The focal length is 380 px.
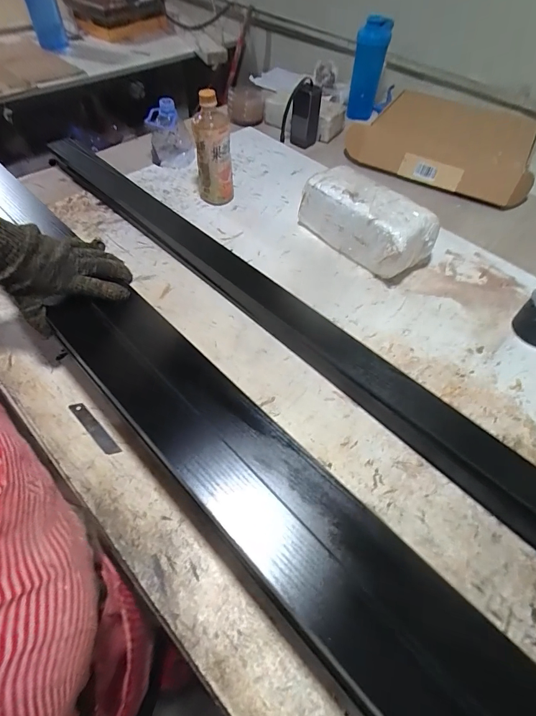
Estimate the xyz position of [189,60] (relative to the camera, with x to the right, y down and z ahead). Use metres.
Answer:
(-0.348, -1.325, 1.687)

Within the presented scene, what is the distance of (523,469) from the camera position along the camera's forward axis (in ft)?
1.46

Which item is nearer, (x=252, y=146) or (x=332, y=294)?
(x=332, y=294)

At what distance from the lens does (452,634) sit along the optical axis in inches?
11.86

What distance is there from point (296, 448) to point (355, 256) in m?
0.46

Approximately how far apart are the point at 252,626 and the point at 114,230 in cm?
71.9

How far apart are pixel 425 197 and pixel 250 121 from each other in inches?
22.55

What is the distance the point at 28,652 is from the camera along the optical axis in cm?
19.0

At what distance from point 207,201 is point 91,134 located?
1.37 metres

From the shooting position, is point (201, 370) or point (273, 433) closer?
point (273, 433)

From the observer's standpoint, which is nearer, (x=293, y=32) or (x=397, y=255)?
(x=397, y=255)

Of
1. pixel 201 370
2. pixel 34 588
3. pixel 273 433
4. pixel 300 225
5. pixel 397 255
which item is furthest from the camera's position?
pixel 300 225

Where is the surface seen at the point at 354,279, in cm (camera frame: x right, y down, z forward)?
(16.2, -14.8, 71.2)

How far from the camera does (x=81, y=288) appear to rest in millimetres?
489

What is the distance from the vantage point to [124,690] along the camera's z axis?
390 mm

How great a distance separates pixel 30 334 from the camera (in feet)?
1.94

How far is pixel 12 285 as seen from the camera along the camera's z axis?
46.3cm

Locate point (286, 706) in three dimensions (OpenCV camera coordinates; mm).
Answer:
(17, 319, 347)

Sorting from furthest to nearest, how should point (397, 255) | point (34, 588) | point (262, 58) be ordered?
point (262, 58) > point (397, 255) > point (34, 588)

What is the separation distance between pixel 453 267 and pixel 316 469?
55.1 cm

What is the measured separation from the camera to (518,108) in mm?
1012

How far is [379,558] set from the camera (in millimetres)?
331

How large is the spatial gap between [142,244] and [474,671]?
771mm
